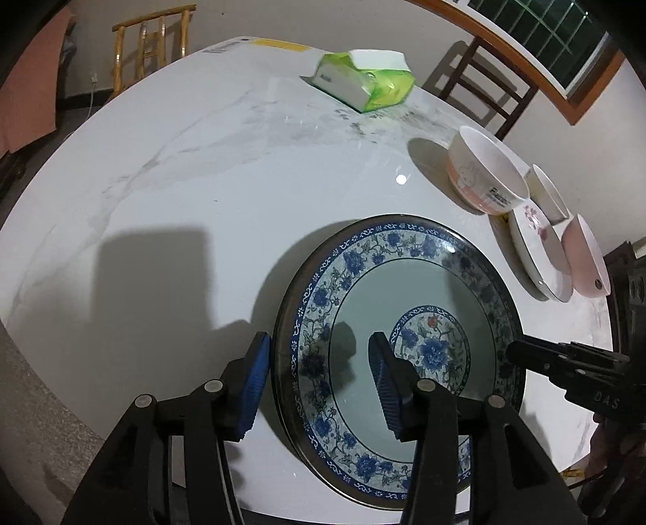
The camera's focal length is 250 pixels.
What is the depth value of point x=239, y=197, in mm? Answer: 173
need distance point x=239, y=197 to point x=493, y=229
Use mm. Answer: 278
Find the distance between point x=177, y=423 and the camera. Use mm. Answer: 62
